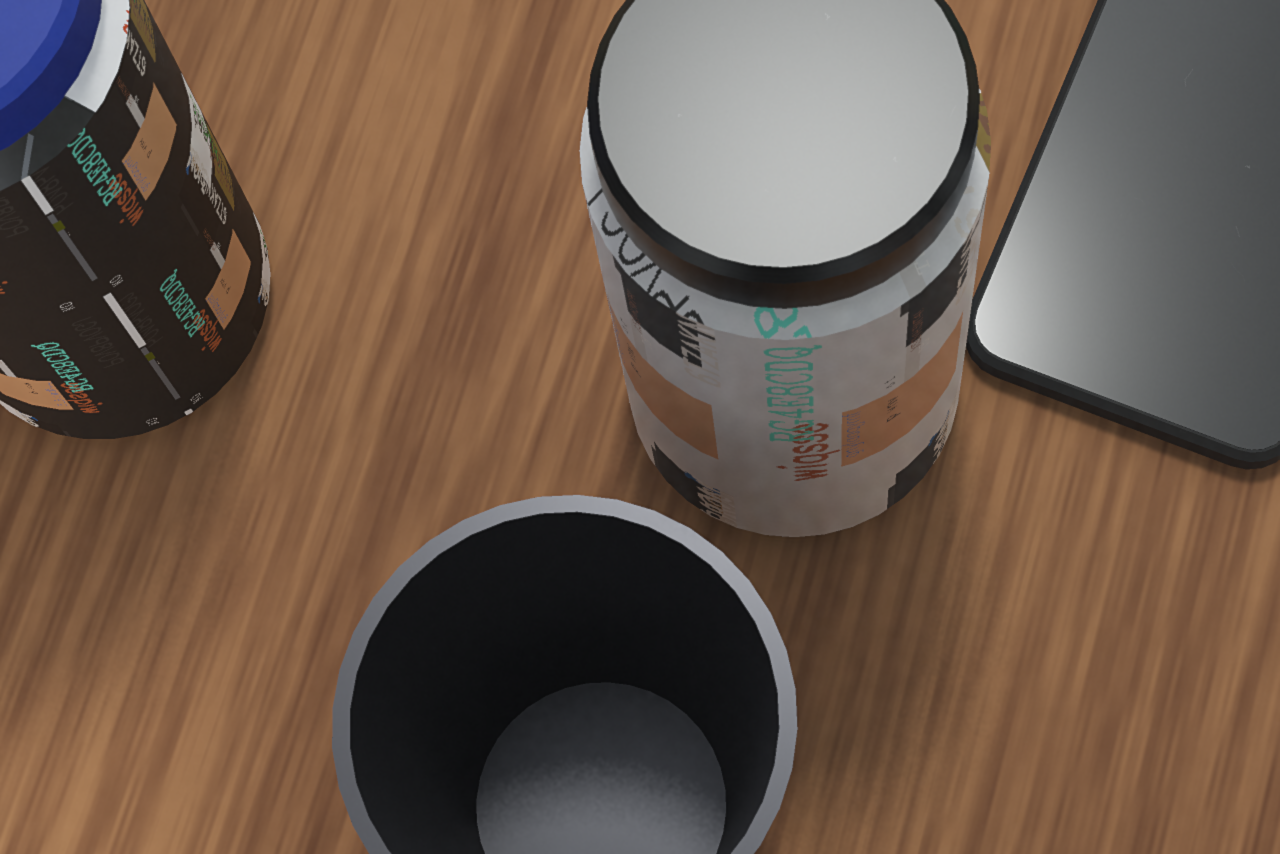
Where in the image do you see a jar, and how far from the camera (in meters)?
(788, 245), 0.426 meters

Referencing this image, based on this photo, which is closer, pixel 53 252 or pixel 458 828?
pixel 53 252

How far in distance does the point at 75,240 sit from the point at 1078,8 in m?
0.229

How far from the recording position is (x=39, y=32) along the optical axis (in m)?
0.439

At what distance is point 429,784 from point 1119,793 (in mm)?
135

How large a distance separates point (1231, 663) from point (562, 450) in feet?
0.463

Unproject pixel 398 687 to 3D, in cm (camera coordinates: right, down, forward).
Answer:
(-4.3, 4.6, 48.9)

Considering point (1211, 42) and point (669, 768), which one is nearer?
point (669, 768)

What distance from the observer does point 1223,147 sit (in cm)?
57.0

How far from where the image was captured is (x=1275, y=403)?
552 mm

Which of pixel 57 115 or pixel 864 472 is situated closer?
pixel 57 115

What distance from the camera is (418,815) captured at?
49.7 centimetres

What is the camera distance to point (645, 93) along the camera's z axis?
436 mm

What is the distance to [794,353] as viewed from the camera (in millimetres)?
449

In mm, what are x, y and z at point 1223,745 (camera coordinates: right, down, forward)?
(114, 62, 540)

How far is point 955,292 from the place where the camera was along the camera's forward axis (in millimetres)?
465

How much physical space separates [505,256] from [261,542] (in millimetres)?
79

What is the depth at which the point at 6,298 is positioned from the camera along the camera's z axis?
49.1cm
